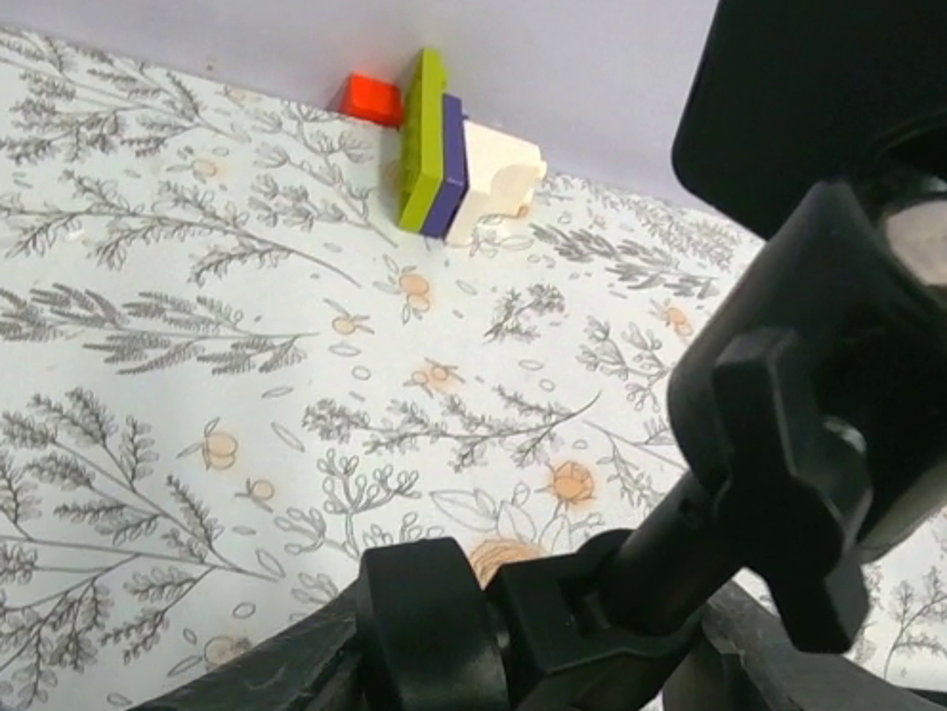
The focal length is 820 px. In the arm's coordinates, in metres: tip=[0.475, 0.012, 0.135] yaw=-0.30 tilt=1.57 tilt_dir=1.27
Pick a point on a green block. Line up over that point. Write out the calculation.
Green block: pixel (422, 100)
Going straight down, the gripper lands at: (553, 565)
Offset right in the picture: about -0.035 m
Offset up in the picture: about 0.277 m
Picture right, in the arm's axes = (cos(yaw), sin(yaw)) = (cos(-0.30), sin(-0.30)) = (0.955, -0.296)
Picture up, in the arm's axes = (-sin(yaw), cos(yaw)) = (0.296, 0.955)
Move = offset right * picture right + offset up * picture up = -0.035 * (0.955, -0.296) + 0.277 * (0.296, 0.955) = (0.049, 0.275) m
New position = tip + move = (0.475, 0.012) + (0.049, 0.275) = (0.524, 0.287) m
Distance to move = sqrt(0.049^2 + 0.275^2) = 0.279 m
Lined up before the move (within 0.02 m)? 0.279 >= 0.02, so no
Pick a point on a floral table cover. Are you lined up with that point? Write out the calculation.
Floral table cover: pixel (136, 385)
Going straight down, the gripper lands at: (553, 565)
Offset right in the picture: about -0.098 m
Offset up in the picture: about 0.106 m
Picture right, in the arm's axes = (cos(yaw), sin(yaw)) = (cos(-0.30), sin(-0.30)) = (0.955, -0.296)
Picture up, in the arm's axes = (-sin(yaw), cos(yaw)) = (0.296, 0.955)
Move = offset right * picture right + offset up * picture up = -0.098 * (0.955, -0.296) + 0.106 * (0.296, 0.955) = (-0.062, 0.130) m
New position = tip + move = (0.475, 0.012) + (-0.062, 0.130) = (0.413, 0.142) m
Distance to move = sqrt((-0.062)^2 + 0.130^2) = 0.144 m
Lined up (within 0.02 m)? 0.144 >= 0.02, so no
